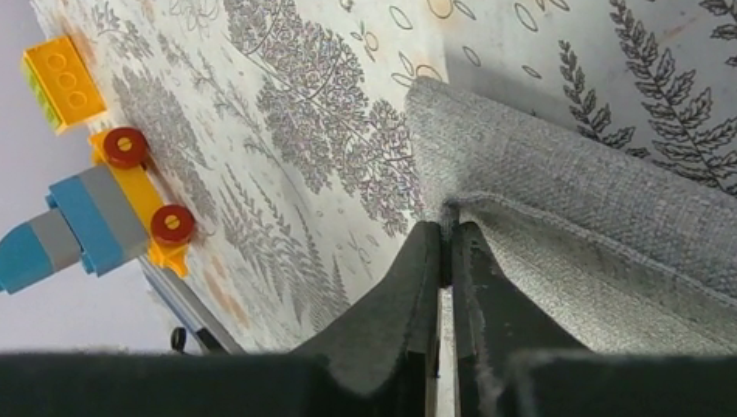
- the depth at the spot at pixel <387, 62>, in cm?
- 18.1 cm
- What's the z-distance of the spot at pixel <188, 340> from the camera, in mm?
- 695 mm
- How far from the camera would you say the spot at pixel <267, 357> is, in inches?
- 1.4 in
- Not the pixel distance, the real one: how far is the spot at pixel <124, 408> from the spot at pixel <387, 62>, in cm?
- 15.5 cm
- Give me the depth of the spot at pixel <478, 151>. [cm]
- 15.2 cm
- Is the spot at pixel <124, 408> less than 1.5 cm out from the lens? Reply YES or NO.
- NO
